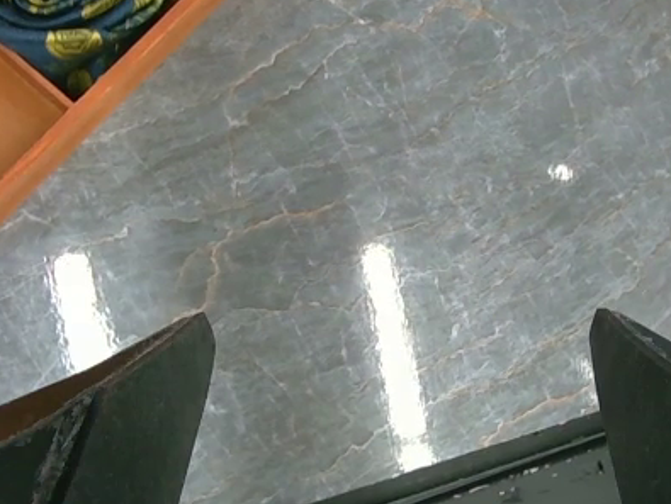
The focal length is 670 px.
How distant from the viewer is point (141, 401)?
11.5 centimetres

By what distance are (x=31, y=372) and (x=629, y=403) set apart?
35.0cm

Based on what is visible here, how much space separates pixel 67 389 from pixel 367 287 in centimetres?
33.3

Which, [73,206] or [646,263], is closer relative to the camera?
[73,206]

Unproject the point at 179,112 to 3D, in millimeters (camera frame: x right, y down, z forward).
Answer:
(-91, -82, 405)

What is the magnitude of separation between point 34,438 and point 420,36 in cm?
40.3

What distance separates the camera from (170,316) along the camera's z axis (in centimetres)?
40.5

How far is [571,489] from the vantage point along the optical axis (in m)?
0.469

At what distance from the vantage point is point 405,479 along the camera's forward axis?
0.442 metres

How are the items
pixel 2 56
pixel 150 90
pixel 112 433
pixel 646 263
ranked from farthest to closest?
pixel 646 263 > pixel 150 90 > pixel 2 56 > pixel 112 433

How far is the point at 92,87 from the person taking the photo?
34.8cm

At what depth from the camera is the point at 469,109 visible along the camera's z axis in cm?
44.9

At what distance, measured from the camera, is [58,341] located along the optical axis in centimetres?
39.0

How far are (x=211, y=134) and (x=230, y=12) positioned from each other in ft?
0.249

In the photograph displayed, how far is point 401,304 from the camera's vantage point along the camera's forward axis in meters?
0.438

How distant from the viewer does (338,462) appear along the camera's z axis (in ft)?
1.407

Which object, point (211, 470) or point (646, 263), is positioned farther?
point (646, 263)

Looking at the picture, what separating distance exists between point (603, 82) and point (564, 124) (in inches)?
1.89

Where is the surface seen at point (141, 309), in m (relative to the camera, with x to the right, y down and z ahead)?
(-0.111, 0.034, 0.400)

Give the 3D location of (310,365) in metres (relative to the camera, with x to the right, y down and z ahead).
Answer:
(-0.015, 0.072, 0.424)

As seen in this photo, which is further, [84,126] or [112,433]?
[84,126]

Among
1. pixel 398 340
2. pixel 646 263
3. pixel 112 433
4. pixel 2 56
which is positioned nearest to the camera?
pixel 112 433
